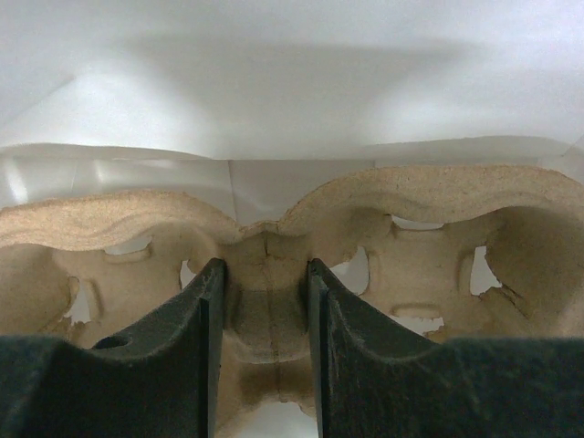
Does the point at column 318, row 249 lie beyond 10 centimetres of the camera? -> Yes
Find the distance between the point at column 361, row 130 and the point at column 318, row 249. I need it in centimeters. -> 5.6
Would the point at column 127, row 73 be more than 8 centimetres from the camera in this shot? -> Yes
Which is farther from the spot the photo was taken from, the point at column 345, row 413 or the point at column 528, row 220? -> point at column 528, row 220
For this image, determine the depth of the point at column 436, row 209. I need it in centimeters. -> 13.6
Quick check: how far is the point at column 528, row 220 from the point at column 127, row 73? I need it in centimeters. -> 17.0
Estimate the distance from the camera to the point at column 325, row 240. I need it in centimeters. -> 14.9
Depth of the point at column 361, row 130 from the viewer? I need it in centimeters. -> 16.9
